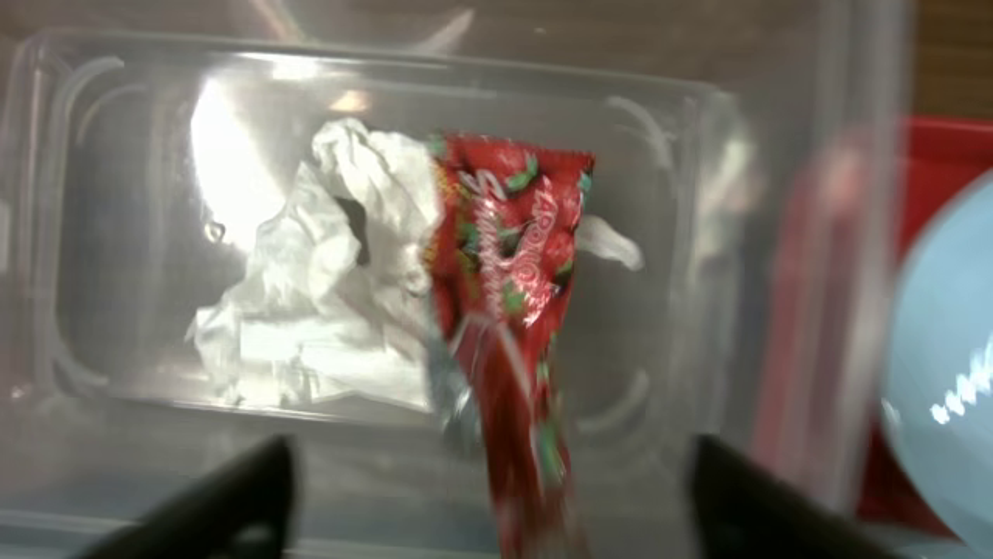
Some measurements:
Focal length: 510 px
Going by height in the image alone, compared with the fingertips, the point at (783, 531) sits lower.
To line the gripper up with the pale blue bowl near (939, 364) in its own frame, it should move 20.2cm to the right and 6.1cm down.
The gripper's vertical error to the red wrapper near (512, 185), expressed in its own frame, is 2.1cm up.
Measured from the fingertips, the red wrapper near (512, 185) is 11.6cm away.
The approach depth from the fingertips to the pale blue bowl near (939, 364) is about 11.7cm.
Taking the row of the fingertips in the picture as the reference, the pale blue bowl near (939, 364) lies above it.
